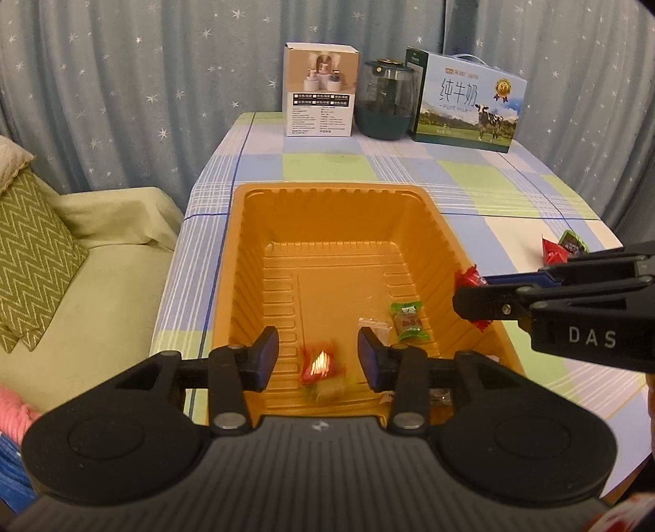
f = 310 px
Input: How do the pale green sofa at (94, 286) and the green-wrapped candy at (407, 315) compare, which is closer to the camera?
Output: the green-wrapped candy
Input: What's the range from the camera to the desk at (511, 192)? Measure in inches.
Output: around 19.2 inches
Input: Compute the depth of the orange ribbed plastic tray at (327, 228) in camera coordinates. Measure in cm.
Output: around 34.4 centimeters
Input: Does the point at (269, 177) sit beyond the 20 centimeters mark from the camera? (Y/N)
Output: Y
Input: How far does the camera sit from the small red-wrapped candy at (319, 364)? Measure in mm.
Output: around 230 millimeters
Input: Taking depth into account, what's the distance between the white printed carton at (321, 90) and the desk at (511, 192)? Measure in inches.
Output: around 16.0 inches
